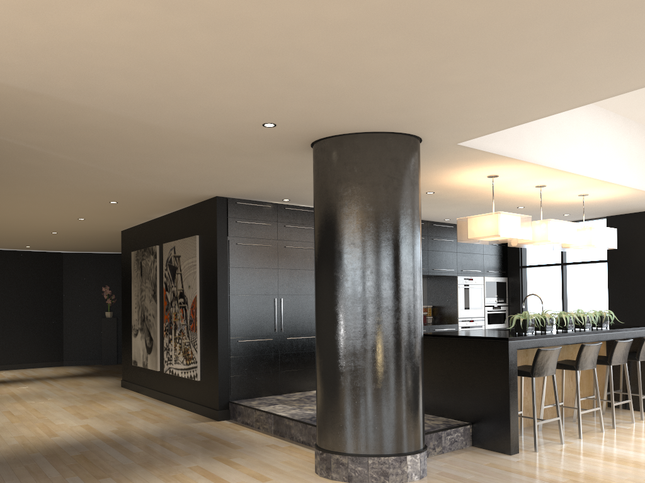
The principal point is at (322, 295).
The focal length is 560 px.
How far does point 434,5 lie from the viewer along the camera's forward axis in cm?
251

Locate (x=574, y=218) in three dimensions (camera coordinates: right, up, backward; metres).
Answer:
(4.08, 1.24, -9.01)

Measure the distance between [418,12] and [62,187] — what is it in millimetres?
4909

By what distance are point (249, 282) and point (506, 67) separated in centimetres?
444

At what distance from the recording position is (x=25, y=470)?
4786mm

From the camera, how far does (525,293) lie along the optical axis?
33.1ft

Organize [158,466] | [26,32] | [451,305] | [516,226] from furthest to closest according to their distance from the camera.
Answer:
1. [451,305]
2. [516,226]
3. [158,466]
4. [26,32]

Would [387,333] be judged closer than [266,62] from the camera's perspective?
No

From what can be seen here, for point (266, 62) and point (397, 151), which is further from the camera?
point (397, 151)

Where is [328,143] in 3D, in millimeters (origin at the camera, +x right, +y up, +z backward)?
(48, 1217, -4457)

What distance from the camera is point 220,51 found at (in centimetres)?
294

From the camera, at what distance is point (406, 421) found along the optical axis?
14.3 ft

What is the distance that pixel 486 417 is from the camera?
17.2 ft

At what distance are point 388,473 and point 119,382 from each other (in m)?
7.34

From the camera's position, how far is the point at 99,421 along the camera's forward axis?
6776mm

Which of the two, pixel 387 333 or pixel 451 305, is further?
pixel 451 305

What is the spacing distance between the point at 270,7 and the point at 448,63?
3.65 feet

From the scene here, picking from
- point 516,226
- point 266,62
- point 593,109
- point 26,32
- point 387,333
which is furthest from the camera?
point 593,109

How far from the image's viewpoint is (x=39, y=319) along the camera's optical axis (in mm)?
12995

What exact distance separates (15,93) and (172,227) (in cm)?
444

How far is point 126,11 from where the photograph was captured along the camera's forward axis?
2524mm

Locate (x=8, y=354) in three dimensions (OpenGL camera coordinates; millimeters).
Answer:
(-7114, -1354, -12598)

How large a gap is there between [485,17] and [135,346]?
776 centimetres
